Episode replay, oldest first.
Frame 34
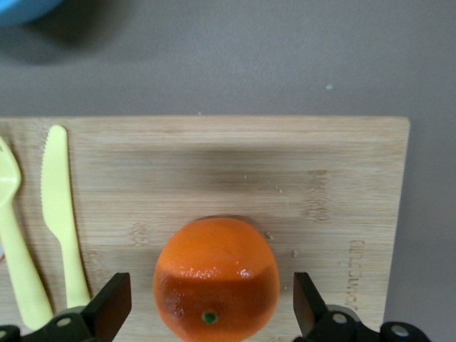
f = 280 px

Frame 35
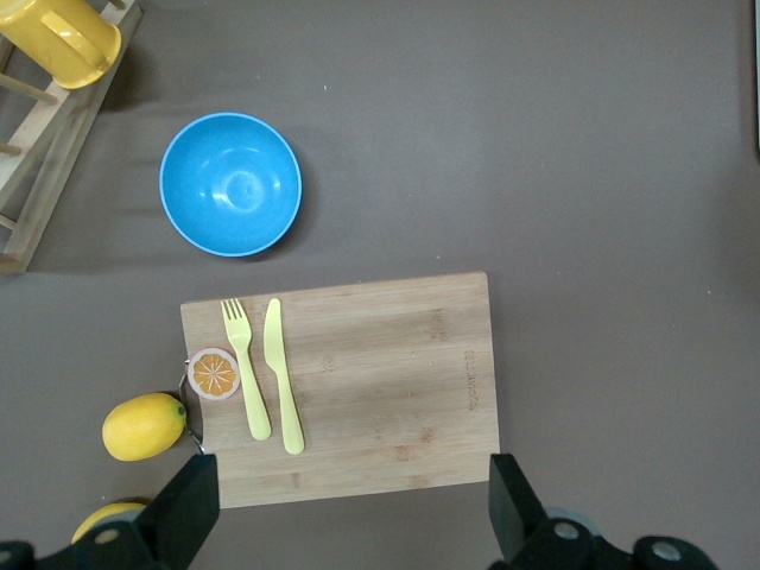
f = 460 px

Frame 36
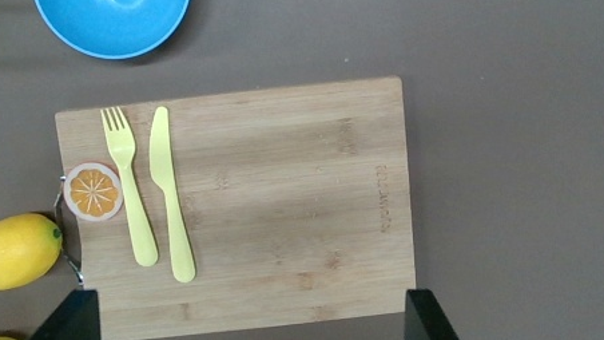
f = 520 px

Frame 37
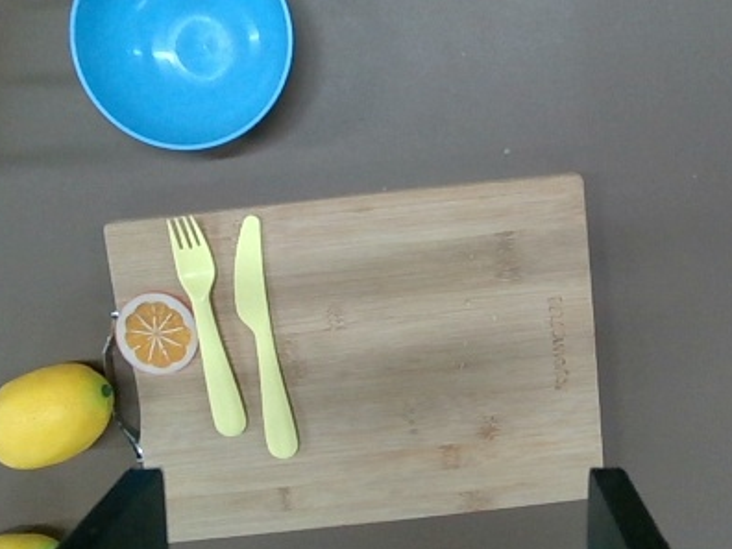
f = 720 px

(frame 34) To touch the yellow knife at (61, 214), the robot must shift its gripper 10.7 centimetres left, 3.2 centimetres up and 2.9 centimetres forward.
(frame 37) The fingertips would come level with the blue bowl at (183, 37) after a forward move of 32.0 centimetres.
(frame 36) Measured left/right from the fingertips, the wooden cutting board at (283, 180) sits 0.8 centimetres right.
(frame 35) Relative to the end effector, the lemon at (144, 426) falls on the left.
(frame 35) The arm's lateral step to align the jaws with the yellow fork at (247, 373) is 13.6 centimetres left.
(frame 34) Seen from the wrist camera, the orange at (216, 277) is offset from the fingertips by 0.3 centimetres right.
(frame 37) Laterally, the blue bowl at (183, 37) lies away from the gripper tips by 14.8 centimetres left.
